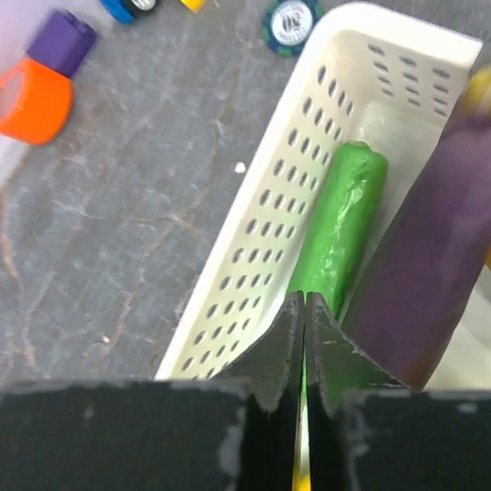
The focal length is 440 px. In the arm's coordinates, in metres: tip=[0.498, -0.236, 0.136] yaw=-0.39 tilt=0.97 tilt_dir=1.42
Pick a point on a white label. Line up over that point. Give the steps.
White label: at (300, 23)
Where the gripper would land: (372, 288)
Gap right in the image: about -0.041 m
Gap up in the image: about 0.160 m
Image right, in the arm's axes = (cos(yaw), sin(yaw)) = (cos(-0.39), sin(-0.39)) = (0.925, -0.380)
Image up, in the arm's axes = (-sin(yaw), cos(yaw)) = (0.380, 0.925)
Move = gap right * image right + gap up * image up = -0.041 * (0.925, -0.380) + 0.160 * (0.380, 0.925) = (0.023, 0.164) m
Target = tip + move = (0.498, -0.236) + (0.023, 0.164) = (0.521, -0.072) m
Distance to move = sqrt(0.023^2 + 0.164^2) = 0.166 m
Lined up already (within 0.02 m)? 0.166 >= 0.02, so no
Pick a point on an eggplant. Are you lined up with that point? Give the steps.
Eggplant: at (408, 302)
Where the gripper would land: (372, 288)
Gap right in the image: about 0.031 m
Gap up in the image: about -0.001 m
Image right, in the arm's axes = (cos(yaw), sin(yaw)) = (cos(-0.39), sin(-0.39)) = (0.925, -0.380)
Image up, in the arm's axes = (-sin(yaw), cos(yaw)) = (0.380, 0.925)
Move = gap right * image right + gap up * image up = 0.031 * (0.925, -0.380) + (-0.001) * (0.380, 0.925) = (0.028, -0.013) m
Target = tip + move = (0.498, -0.236) + (0.028, -0.013) = (0.526, -0.249) m
Distance to move = sqrt(0.028^2 + (-0.013)^2) = 0.031 m
Lined up (within 0.02 m)? 0.031 >= 0.02, so no
